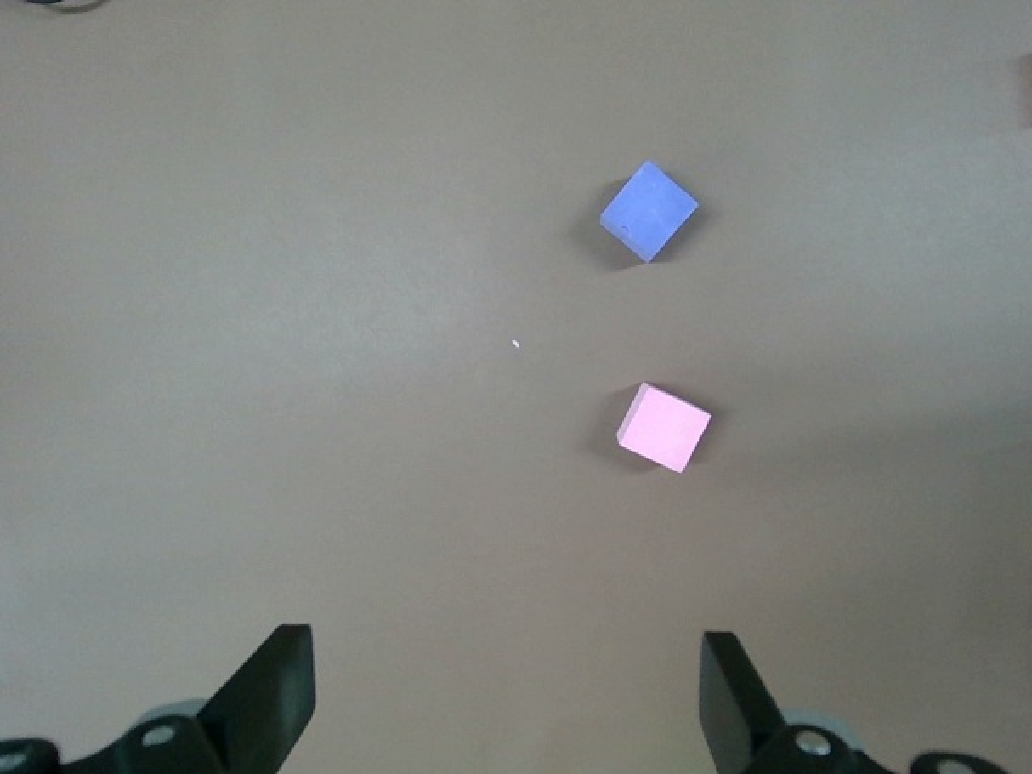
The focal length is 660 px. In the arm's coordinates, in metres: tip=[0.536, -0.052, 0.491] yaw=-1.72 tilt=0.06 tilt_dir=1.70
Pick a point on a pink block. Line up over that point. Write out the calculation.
Pink block: at (663, 426)
Going straight down, the gripper lands at: (568, 425)
Gap right in the picture ≈ 0.088 m
Gap up in the picture ≈ 0.006 m
Picture right, in the arm's axes = (cos(yaw), sin(yaw)) = (cos(-1.72), sin(-1.72)) = (-0.149, -0.989)
Picture up, in the arm's axes = (-sin(yaw), cos(yaw)) = (0.989, -0.149)
Move = gap right × picture right + gap up × picture up = 0.088 × (-0.149, -0.989) + 0.006 × (0.989, -0.149) = (-0.007, -0.088) m
Goal = tip + move = (0.536, -0.052) + (-0.007, -0.088) = (0.529, -0.140) m
Distance to move = √((-0.007)² + (-0.088)²) = 0.088 m
Lined up to begin with (within 0.02 m)? 0.088 ≥ 0.02, so no
